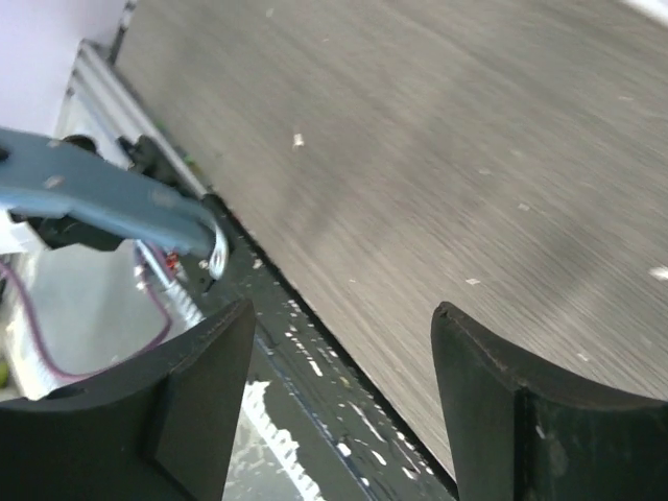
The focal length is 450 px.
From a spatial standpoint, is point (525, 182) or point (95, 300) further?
point (95, 300)

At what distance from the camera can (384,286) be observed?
0.338 meters

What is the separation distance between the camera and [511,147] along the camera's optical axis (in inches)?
10.92

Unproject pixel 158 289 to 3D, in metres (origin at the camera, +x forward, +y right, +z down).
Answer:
(0.525, -0.202, 0.045)

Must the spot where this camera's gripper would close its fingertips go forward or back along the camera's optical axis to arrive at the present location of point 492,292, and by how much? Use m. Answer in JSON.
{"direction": "forward", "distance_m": 0.138}

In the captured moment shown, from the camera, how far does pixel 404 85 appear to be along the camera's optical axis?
323 millimetres

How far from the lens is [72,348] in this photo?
679 mm

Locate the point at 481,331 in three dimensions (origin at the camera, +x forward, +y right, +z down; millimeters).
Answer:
(111, 37, 20)

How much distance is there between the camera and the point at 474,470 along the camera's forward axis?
10.0 cm

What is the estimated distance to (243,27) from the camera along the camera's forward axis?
16.73 inches

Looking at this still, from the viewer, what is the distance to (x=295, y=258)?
15.48 inches

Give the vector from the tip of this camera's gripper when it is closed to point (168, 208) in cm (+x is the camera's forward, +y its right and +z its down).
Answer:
(9.3, -8.9, -4.2)

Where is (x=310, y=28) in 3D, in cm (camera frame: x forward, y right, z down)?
(37.5, -1.9, -18.3)

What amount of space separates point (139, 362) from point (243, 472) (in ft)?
1.317

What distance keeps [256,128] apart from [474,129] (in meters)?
0.209

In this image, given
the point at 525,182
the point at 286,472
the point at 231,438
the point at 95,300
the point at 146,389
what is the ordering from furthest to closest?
the point at 95,300, the point at 286,472, the point at 525,182, the point at 231,438, the point at 146,389

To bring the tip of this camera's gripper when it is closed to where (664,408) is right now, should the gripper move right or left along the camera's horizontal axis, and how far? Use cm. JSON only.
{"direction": "right", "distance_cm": 2.9}

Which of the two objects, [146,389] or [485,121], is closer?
[146,389]

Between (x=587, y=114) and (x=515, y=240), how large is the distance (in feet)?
0.269

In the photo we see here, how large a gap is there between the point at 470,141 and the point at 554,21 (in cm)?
8.2

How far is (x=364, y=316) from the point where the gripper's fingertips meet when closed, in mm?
204

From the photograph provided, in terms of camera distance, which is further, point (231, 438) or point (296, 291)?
point (296, 291)

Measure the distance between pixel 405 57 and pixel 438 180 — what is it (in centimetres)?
9.2

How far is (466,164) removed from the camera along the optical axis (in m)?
0.296

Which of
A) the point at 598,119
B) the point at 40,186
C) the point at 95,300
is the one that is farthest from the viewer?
the point at 95,300

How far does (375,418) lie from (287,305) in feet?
0.398

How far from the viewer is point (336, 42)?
359 mm
